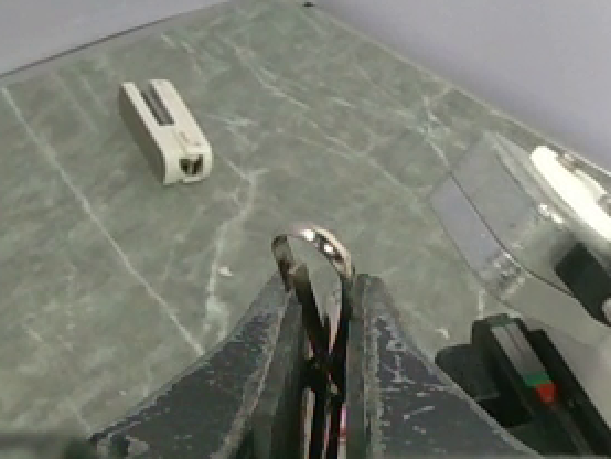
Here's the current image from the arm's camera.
Any idea how far the spot at pixel (506,16) is from the spot at pixel (484,5), in mm? Answer in a sentence. Answer: A string stretched from the spot at pixel (506,16) to the spot at pixel (484,5) would measure 25 millimeters.
camera-to-spot at pixel (596,109) minus camera-to-spot at pixel (155,261), in mm? Answer in a sentence. Answer: Seen from the camera, the spot at pixel (596,109) lies further off than the spot at pixel (155,261) by about 214 millimeters.
How much distance separates the camera from the spot at pixel (506,16), in mm? Answer in a sentence. Answer: The camera sees the spot at pixel (506,16) at a depth of 804 millimeters.
Depth of the spot at pixel (466,230) from the viewer, in mm? Answer in a sentence. Answer: The z-distance from the camera to the spot at pixel (466,230) is 189 millimeters.
How far away does the spot at pixel (532,349) sit from the point where this was shot, in mm? Answer in a sentence. Answer: The spot at pixel (532,349) appears at a camera distance of 219 millimeters.
So how far away from us is the spot at pixel (484,5) in this picture, in mm? Answer in a sentence. Answer: In camera coordinates, the spot at pixel (484,5) has a depth of 813 millimeters.
